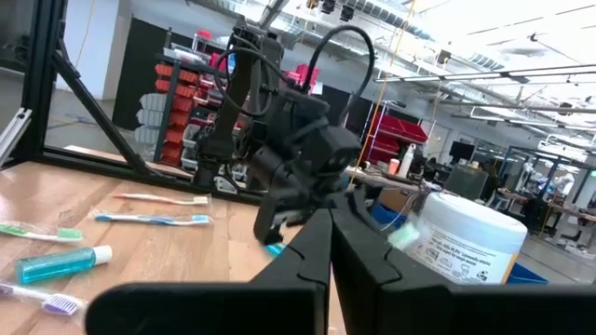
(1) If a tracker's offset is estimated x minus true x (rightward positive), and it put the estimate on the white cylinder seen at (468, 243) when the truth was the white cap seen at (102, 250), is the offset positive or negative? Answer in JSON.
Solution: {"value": "positive"}
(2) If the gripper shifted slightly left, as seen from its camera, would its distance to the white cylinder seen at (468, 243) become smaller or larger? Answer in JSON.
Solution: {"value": "larger"}
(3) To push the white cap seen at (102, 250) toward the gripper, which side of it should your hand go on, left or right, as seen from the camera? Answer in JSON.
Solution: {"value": "left"}
